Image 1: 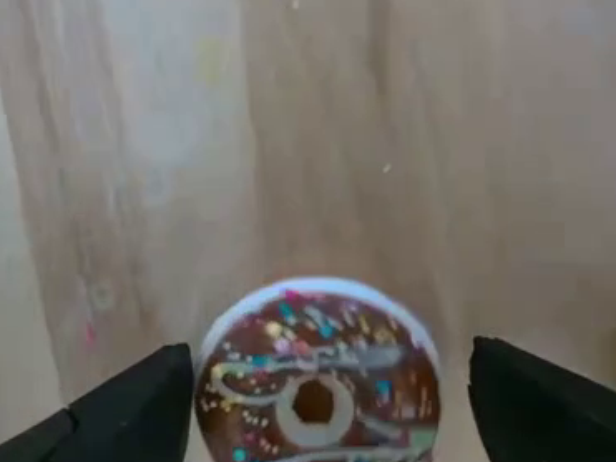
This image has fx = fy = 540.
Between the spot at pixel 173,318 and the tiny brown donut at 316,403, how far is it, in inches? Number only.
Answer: 1.4
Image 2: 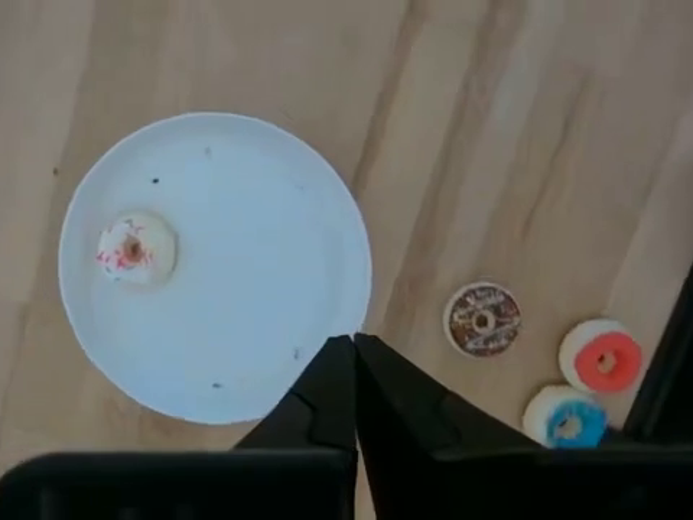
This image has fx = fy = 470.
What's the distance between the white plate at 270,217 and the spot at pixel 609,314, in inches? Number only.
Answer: 9.2
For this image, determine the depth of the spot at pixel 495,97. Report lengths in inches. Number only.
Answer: 11.8
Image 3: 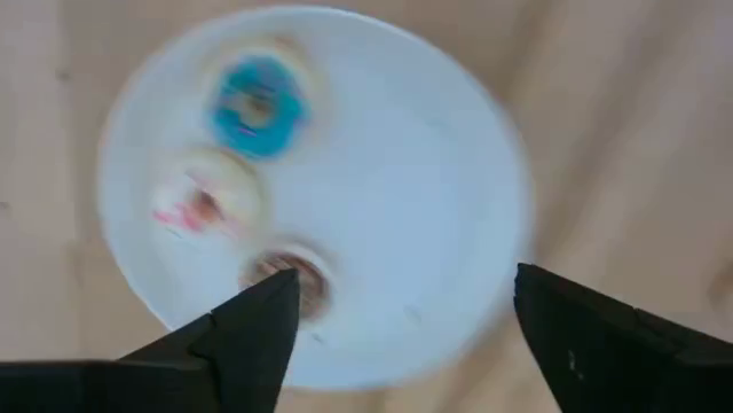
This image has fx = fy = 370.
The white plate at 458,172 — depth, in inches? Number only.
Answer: 6.6
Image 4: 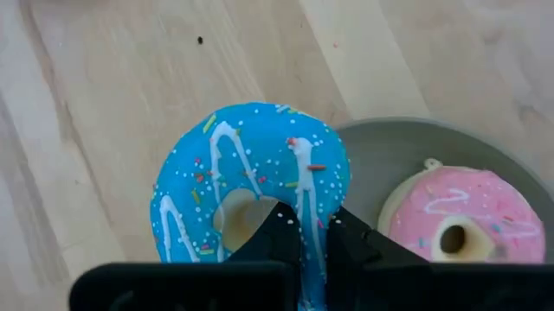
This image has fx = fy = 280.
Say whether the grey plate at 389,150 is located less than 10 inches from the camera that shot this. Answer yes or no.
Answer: yes
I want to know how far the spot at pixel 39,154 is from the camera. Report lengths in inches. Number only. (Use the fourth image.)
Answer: 8.4
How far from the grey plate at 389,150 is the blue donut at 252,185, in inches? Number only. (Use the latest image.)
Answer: 4.8
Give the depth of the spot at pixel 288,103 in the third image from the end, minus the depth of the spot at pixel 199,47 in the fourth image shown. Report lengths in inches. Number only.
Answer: 3.7
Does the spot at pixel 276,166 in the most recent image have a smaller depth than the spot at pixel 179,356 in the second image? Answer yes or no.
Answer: yes
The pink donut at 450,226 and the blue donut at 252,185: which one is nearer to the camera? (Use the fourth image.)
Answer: blue donut
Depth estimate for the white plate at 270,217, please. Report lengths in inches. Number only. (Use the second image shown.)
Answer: 11.8
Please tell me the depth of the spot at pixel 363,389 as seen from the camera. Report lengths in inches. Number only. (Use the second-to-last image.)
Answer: 9.9
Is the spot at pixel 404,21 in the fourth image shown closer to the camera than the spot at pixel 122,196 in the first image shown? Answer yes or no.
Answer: no
